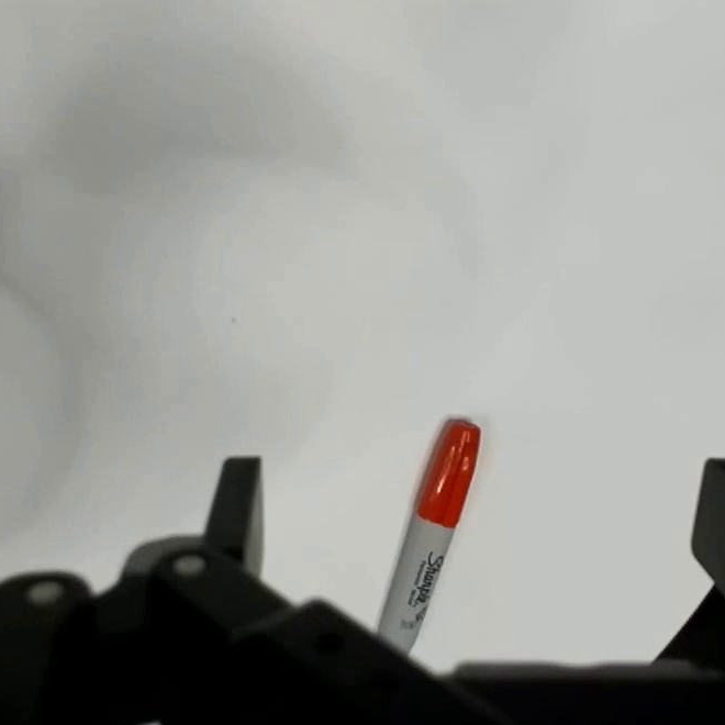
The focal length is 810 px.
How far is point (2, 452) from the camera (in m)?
0.34
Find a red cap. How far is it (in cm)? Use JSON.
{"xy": [454, 454], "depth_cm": 38.5}
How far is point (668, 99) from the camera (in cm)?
36.1
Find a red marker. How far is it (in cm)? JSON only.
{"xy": [434, 520], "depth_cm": 39.1}
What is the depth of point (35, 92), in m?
0.30
